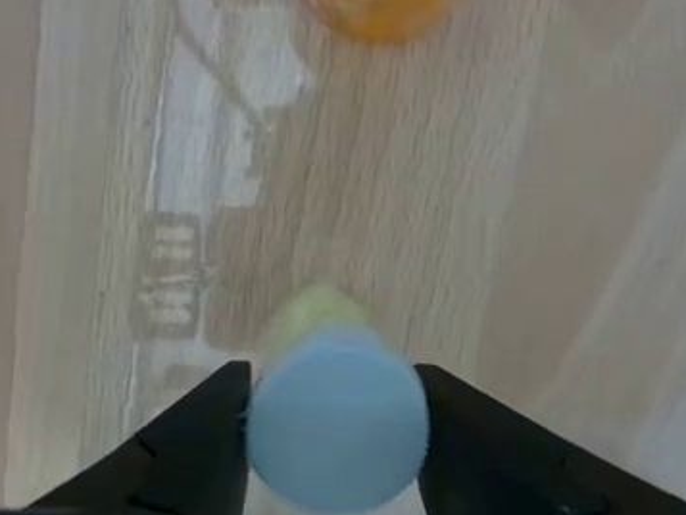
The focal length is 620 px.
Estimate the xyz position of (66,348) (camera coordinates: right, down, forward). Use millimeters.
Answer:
(-87, 29, 186)

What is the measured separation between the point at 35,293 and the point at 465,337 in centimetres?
13.0

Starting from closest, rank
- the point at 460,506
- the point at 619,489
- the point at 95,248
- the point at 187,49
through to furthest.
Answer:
the point at 619,489 < the point at 460,506 < the point at 187,49 < the point at 95,248

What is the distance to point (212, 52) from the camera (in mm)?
138

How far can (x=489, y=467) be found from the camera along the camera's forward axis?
7.7 centimetres

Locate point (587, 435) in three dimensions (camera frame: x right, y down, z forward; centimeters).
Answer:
(6.0, 4.4, 15.8)

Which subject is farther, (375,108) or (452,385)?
(375,108)

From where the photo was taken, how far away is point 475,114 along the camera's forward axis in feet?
0.475

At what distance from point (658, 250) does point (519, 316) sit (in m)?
0.035

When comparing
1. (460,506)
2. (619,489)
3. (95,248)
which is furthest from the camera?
(95,248)

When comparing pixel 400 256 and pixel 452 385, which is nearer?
pixel 452 385

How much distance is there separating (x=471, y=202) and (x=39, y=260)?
129 millimetres

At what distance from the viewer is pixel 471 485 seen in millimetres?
83

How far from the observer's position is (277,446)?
0.289ft

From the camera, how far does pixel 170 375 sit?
14.8 centimetres

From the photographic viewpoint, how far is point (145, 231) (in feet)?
0.467

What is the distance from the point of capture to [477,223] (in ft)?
0.487

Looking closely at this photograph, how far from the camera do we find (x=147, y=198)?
14.1cm

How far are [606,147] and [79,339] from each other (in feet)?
0.505

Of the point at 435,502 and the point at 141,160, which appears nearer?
the point at 435,502

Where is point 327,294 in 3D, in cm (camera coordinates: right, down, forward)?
(-0.4, 0.9, 14.6)

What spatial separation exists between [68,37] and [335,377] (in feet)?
0.469
